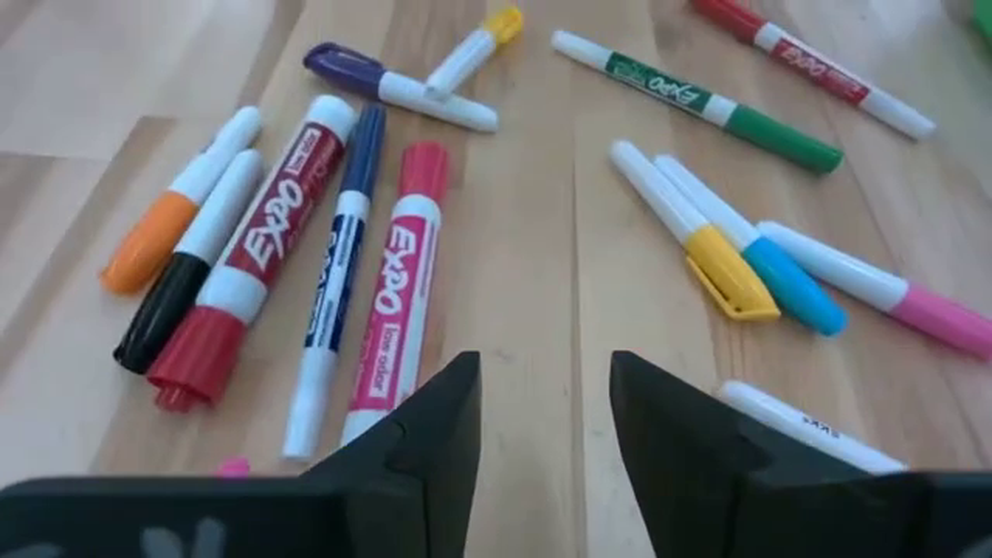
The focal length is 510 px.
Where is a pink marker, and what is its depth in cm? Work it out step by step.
Position in the image: (397, 318)
Endpoints: (375, 291), (426, 302)
Size in the image = √((426 - 375)² + (302 - 291)²) = 52 px
Physical size ≈ 1.6 cm
Depth = focal length · physical size / size in the image = 510 · 1.6 / 52 = 15.7 cm
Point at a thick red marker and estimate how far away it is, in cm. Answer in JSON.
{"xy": [194, 365], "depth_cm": 13.4}
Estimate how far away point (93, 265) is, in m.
0.17
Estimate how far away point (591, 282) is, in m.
0.17
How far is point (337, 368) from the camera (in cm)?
15.1
